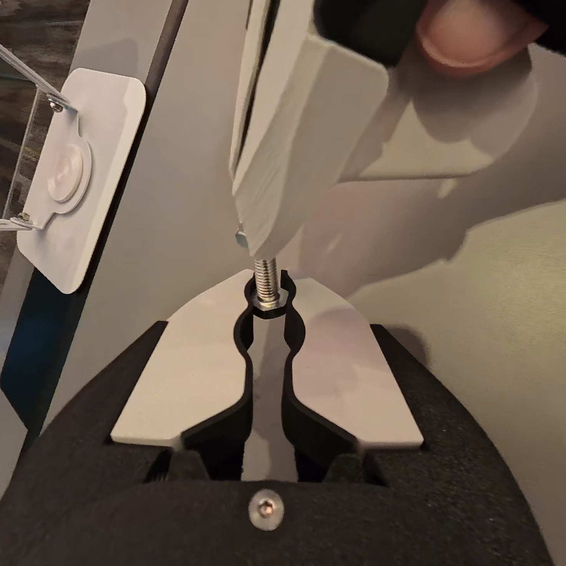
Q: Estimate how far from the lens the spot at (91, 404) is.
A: From the viewpoint of this photo, the spot at (91, 404) is 6.7 centimeters away.
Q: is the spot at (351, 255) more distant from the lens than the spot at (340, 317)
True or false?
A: true
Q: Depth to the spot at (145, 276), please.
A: The camera is separated from the spot at (145, 276) by 26.7 centimeters.
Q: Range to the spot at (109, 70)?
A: Measured from the camera, the spot at (109, 70) is 32.6 centimeters away.
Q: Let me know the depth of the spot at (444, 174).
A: The spot at (444, 174) sits 7.4 centimeters from the camera.
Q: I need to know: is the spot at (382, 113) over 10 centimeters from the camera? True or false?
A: false
